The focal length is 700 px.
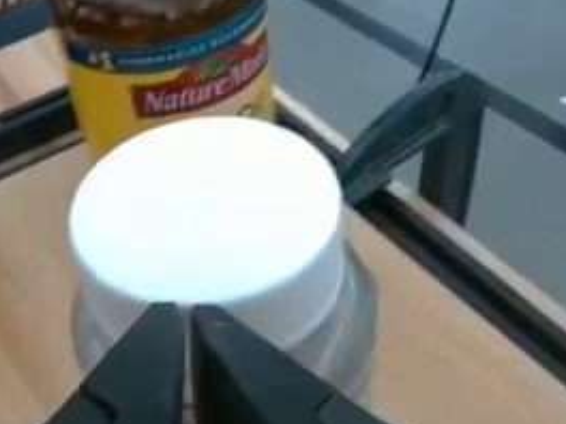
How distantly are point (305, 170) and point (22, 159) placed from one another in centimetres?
29.4

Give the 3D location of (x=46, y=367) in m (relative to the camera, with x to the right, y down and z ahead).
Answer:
(-0.083, 0.055, 0.234)

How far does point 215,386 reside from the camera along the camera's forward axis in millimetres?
85

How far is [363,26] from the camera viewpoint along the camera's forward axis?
6.629ft

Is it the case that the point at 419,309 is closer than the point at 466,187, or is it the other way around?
the point at 419,309

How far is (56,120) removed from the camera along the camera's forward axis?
389mm

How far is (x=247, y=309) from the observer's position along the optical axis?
11.1cm

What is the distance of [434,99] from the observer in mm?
341

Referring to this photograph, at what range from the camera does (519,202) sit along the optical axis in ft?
4.988

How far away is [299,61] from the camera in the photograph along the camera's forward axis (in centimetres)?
191.9

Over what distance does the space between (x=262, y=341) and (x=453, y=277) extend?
221 mm

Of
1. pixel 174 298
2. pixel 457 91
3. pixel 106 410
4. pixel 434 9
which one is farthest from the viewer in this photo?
pixel 434 9

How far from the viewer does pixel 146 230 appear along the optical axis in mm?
119

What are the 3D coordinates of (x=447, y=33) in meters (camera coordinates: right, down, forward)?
(0.424, -0.481, 2.004)

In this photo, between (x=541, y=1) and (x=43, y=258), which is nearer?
(x=43, y=258)

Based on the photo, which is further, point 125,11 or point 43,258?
point 43,258

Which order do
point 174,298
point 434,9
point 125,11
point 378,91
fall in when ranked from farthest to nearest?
point 434,9 → point 378,91 → point 125,11 → point 174,298

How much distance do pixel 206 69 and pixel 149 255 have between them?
0.362ft

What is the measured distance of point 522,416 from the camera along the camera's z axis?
221 mm

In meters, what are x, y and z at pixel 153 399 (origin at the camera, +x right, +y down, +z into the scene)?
(-0.014, 0.020, 0.071)

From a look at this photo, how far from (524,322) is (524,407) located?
0.062m

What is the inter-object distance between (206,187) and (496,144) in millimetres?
1608

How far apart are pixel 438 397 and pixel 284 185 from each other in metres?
0.125
